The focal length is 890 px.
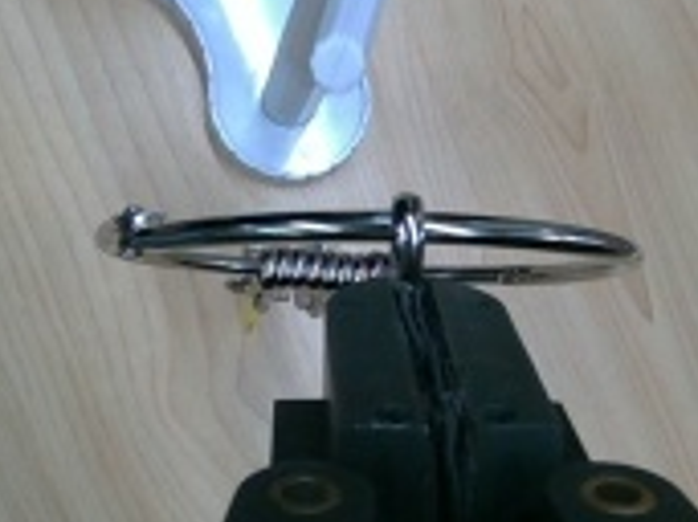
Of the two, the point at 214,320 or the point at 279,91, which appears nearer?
the point at 279,91

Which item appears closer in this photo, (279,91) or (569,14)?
(279,91)

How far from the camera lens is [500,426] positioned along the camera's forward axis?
0.077 meters

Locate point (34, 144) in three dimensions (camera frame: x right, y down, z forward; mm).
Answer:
(-111, -41, 311)

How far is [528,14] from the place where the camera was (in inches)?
13.66

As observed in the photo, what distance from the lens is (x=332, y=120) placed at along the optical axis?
320mm

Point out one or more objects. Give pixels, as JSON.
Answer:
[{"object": "metal bangle", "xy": [377, 242]}]

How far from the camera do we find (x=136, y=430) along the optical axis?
312 mm

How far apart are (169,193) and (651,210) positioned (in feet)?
0.610

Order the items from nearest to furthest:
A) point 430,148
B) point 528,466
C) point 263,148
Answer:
point 528,466 → point 263,148 → point 430,148

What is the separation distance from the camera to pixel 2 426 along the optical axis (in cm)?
30.3

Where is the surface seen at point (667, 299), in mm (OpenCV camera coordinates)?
(125, 15, 351)

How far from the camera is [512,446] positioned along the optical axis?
0.077 metres

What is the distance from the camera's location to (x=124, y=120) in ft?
1.042

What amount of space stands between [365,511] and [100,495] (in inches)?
10.36

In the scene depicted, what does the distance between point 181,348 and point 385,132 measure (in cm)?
11.0

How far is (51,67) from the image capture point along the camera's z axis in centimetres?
31.4

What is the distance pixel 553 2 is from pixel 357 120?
95 mm
